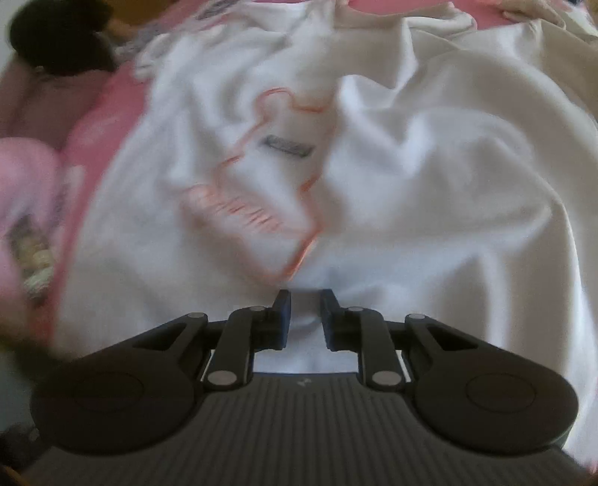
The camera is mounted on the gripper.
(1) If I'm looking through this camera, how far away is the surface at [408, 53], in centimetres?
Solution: It's 19.4 centimetres away.
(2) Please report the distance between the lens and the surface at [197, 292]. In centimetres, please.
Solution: It's about 18.5 centimetres away.
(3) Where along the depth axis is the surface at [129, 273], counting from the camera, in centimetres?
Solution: The camera is 22.5 centimetres from the surface at [129, 273].
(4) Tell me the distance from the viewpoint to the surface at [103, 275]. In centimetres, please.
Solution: Estimated at 24.2 centimetres.
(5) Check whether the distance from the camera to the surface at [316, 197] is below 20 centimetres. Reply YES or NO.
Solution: YES
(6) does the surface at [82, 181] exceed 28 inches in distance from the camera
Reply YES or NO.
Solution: NO
